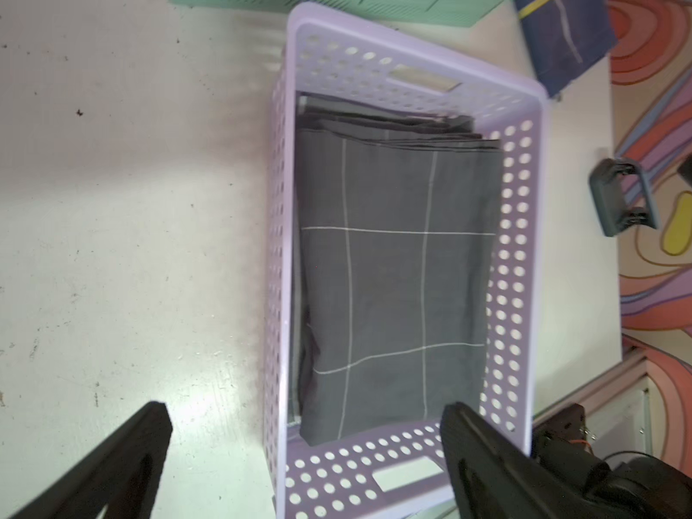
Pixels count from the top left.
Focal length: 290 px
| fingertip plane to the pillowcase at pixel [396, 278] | 15.3 centimeters |
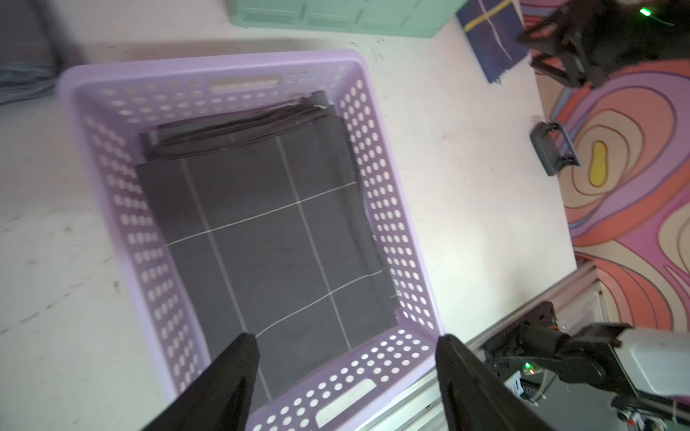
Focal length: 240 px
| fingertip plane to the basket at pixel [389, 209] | 19.7 centimeters |
